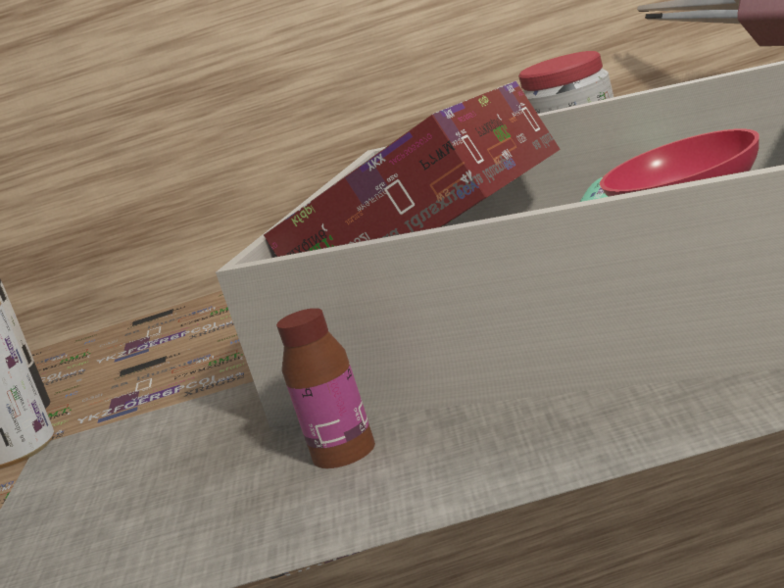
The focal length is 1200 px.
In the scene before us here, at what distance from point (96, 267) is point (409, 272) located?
2.156 ft

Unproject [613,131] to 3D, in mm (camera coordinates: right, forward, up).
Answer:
(183, 987, 133)

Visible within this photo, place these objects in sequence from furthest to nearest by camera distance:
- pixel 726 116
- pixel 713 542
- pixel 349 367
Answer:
pixel 713 542 > pixel 726 116 > pixel 349 367

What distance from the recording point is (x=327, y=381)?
2.431 ft

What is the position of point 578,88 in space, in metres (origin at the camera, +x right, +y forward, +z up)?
(0.164, 1.056, 0.181)

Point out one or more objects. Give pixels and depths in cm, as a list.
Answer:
- box (424,174): 80.4 cm

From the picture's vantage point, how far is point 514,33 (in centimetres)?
132.4

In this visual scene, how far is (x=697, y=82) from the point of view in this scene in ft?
3.115

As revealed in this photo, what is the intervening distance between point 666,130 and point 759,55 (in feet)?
1.521

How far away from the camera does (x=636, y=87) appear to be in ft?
4.458

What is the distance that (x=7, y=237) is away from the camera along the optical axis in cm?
131.0

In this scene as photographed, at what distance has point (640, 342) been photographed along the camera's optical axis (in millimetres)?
734

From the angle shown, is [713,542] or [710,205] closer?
[710,205]

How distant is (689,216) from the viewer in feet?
2.277

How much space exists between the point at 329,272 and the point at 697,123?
0.356 meters

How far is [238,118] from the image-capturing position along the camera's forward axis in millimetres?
1309

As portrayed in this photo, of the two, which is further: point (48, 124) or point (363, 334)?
point (48, 124)

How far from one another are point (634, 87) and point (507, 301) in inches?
26.80
